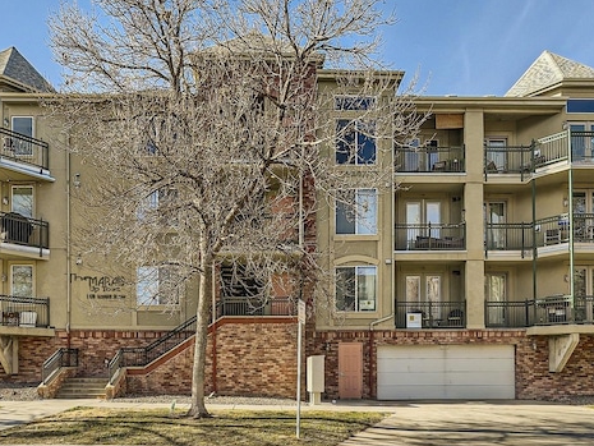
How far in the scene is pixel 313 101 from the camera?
714 inches

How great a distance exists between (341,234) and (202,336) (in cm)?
1051

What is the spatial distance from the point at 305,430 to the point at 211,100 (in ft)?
23.9

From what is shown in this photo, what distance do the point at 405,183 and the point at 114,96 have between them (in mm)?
12518

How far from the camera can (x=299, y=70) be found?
1662 centimetres

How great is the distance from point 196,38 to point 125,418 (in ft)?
27.8

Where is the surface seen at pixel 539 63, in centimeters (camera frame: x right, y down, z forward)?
(948, -624, 2987)

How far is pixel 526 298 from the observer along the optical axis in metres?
27.4

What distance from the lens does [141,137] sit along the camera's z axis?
626 inches

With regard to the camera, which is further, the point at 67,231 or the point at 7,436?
the point at 67,231

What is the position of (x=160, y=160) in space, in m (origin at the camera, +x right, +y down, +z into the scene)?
(-2.89, -1.33, 15.93)

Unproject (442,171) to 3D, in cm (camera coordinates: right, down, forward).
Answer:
(517, -182, 2703)

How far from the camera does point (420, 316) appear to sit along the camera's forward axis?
1029 inches

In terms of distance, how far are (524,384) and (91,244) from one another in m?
15.3

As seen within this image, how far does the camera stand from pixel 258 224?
1850 cm

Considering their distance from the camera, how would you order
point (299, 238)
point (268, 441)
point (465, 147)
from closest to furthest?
1. point (268, 441)
2. point (299, 238)
3. point (465, 147)

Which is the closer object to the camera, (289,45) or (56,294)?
(289,45)

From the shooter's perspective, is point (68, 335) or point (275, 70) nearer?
point (275, 70)

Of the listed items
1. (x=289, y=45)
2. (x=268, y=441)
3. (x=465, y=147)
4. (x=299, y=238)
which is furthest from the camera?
(x=465, y=147)

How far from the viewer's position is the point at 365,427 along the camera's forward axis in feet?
53.3

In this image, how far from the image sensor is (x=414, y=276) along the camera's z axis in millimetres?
27835

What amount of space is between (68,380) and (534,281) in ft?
51.5

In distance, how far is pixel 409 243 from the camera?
88.2 feet
